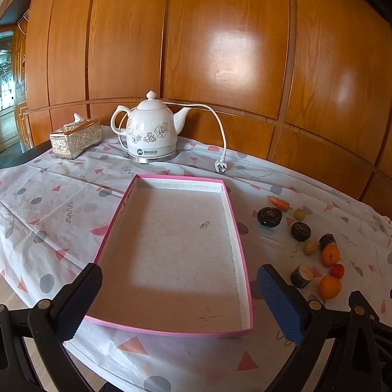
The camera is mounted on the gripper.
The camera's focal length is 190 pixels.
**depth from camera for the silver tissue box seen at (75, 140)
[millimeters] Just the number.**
493

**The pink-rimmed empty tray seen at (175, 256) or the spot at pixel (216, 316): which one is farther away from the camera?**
pink-rimmed empty tray seen at (175, 256)

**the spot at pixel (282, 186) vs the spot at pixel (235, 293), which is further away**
spot at pixel (282, 186)

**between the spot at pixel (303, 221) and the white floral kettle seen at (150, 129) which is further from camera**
white floral kettle seen at (150, 129)

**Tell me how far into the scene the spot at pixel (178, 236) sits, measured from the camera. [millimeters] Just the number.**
284

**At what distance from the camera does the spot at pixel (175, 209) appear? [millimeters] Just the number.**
338

